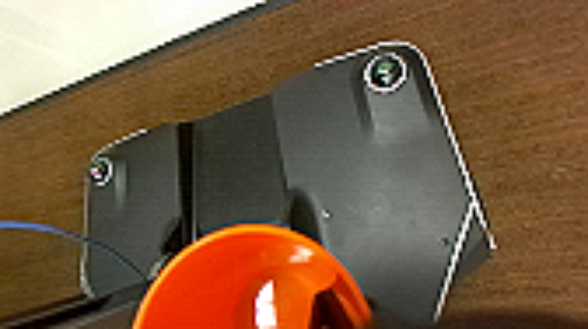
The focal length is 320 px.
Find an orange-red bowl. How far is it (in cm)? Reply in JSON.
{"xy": [236, 281], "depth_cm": 13.4}
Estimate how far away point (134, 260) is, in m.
0.536
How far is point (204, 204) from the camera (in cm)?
54.9
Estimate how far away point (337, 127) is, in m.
0.457
